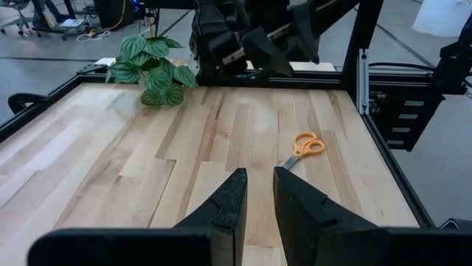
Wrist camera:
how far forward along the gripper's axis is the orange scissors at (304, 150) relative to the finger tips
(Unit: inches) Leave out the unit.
11.7
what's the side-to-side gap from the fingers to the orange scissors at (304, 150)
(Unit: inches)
right: 4.2
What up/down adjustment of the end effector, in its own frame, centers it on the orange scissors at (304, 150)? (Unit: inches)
down: 4.6
